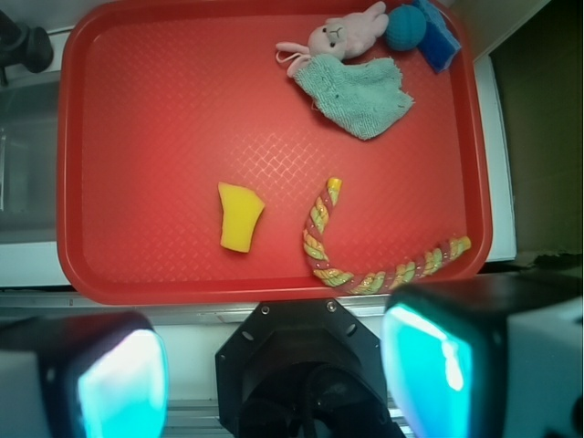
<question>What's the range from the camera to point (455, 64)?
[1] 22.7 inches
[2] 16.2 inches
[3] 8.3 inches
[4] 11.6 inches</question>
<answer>4</answer>
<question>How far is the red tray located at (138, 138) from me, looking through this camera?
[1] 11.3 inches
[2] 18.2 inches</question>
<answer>1</answer>
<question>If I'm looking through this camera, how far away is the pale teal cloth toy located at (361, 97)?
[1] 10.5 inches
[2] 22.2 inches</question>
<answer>1</answer>
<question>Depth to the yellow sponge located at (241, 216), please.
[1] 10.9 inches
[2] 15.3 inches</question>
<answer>1</answer>
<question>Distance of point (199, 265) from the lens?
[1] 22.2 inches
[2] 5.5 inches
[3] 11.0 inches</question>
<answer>3</answer>
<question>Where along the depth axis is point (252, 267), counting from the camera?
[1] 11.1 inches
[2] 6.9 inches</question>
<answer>1</answer>
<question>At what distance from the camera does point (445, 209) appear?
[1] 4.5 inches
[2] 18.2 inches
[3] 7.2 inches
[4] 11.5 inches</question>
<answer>4</answer>
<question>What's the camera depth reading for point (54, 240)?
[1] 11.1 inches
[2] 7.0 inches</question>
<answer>1</answer>
